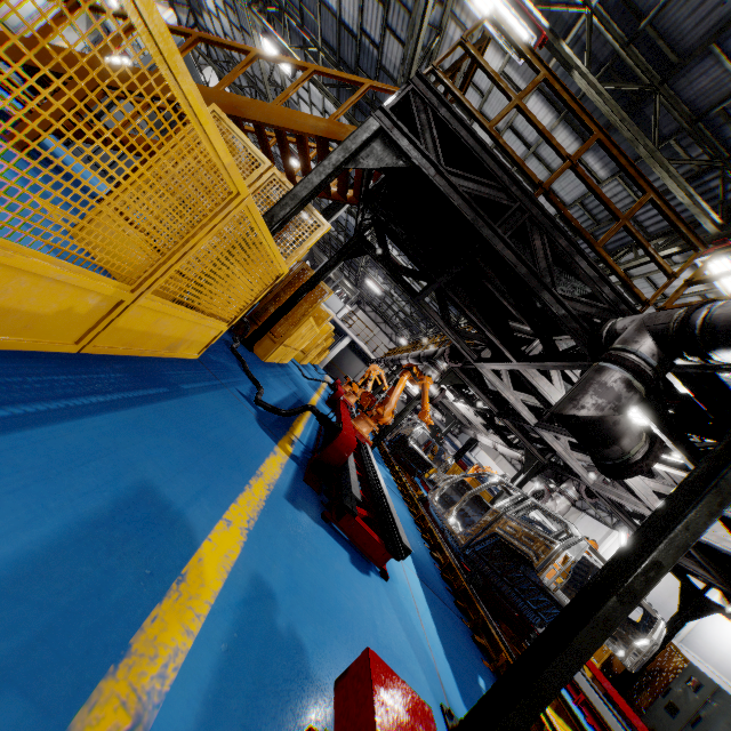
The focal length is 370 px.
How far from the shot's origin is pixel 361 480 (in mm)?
5863

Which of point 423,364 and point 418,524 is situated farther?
point 423,364

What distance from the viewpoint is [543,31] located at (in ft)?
21.1

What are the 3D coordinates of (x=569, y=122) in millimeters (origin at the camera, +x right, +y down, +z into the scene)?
(4855, -5779, 8703)

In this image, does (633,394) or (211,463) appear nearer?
(211,463)

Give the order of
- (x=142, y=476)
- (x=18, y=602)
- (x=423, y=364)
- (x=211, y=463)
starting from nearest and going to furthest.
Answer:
(x=18, y=602) → (x=142, y=476) → (x=211, y=463) → (x=423, y=364)

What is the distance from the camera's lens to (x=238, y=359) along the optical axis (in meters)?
6.19

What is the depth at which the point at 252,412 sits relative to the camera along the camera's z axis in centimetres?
440

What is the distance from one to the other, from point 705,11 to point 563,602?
9144 mm

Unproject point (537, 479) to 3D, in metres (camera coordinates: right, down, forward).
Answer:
(20.30, 13.42, 43.16)

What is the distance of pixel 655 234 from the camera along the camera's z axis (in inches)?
364

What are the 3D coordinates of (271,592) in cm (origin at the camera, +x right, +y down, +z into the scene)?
(-51, 123, 199)

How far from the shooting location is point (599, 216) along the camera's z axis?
10125mm

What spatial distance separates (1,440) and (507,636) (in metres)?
6.60

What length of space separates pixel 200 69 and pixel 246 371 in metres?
27.1

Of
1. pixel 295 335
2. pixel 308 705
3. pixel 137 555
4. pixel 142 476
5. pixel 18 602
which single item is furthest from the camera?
pixel 295 335

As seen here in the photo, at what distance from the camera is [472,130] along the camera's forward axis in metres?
4.27

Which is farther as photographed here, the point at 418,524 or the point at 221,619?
the point at 418,524

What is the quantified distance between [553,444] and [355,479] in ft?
21.2

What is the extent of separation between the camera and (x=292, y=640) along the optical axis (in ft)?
5.98

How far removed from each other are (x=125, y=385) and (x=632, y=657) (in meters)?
6.36

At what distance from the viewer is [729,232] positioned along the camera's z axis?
6758 millimetres

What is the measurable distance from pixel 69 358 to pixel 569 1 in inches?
401
